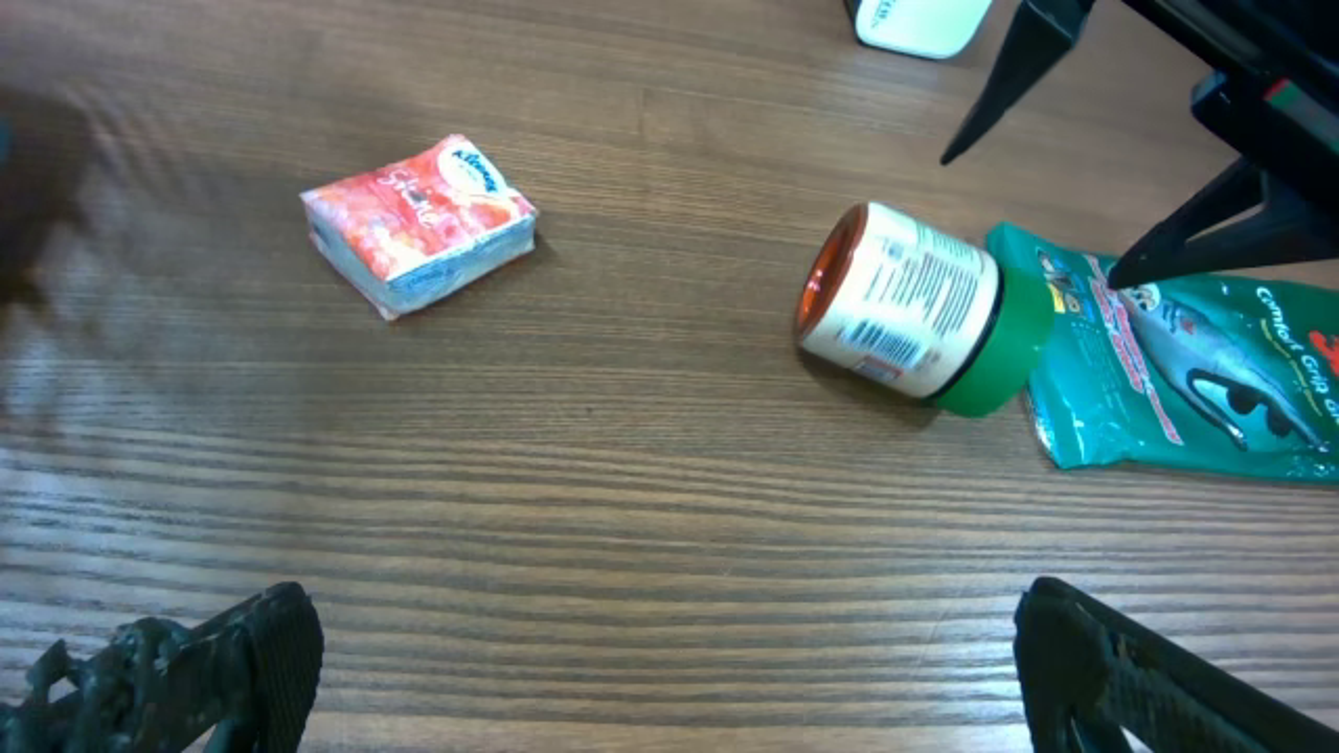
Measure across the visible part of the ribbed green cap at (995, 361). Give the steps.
True span ≈ 6.2 cm
Endpoints: (969, 415), (1039, 274)
Apparent span = sqrt((1039 - 969)^2 + (415 - 274)^2) = 157 px
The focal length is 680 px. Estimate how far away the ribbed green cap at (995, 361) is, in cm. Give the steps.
Depth = focal length * true span / apparent span = 680 * 6.2 / 157 = 26.9 cm
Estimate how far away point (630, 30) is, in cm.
39.9
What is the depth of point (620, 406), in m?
0.267
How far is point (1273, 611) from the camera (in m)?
0.297
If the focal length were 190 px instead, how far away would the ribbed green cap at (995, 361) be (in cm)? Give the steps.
Depth = focal length * true span / apparent span = 190 * 6.2 / 157 = 7.5 cm
